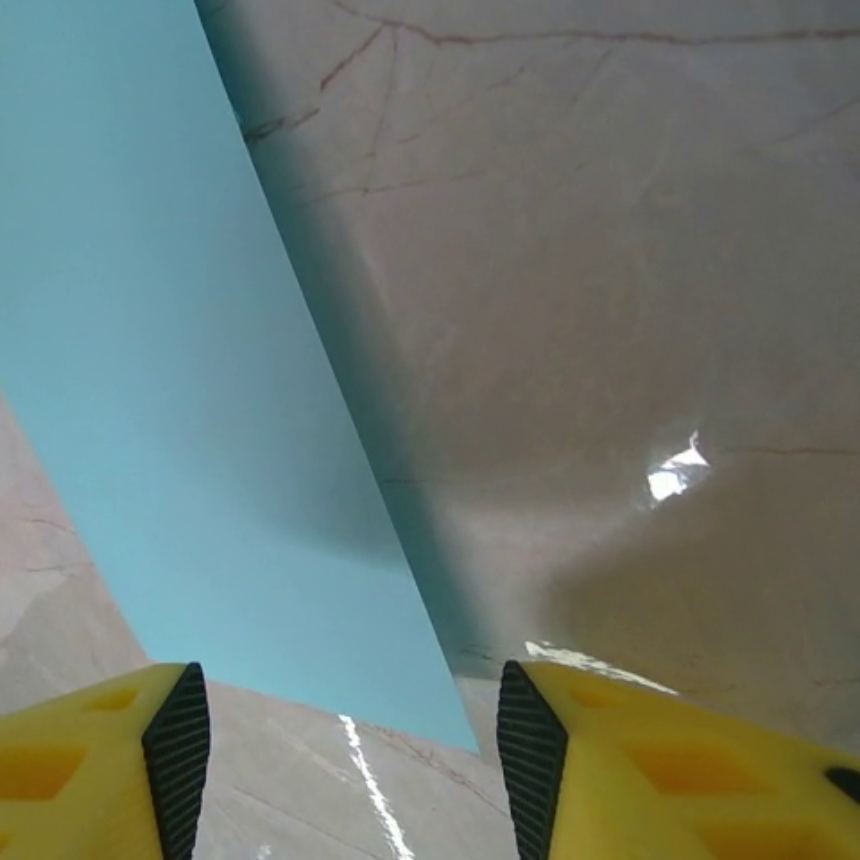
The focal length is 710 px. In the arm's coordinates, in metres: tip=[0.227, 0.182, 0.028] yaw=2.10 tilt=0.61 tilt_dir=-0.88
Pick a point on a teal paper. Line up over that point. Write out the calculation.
Teal paper: at (56, 147)
Going straight down, the gripper lands at: (425, 606)
Offset right in the image ≈ -0.066 m
Offset up in the image ≈ 0.060 m
Image right, in the arm's axes = (cos(yaw), sin(yaw)) = (cos(2.10), sin(2.10)) = (-0.505, 0.863)
Image up, in the arm's axes = (-sin(yaw), cos(yaw)) = (-0.863, -0.505)
Move = offset right × image right + offset up × image up = -0.066 × (-0.505, 0.863) + 0.060 × (-0.863, -0.505) = (-0.018, -0.087) m
New position = tip + move = (0.227, 0.182) + (-0.018, -0.087) = (0.209, 0.095) m
Distance to move = √((-0.018)² + (-0.087)²) = 0.089 m
Lined up before moving (within 0.02 m)? 0.089 ≥ 0.02, so no
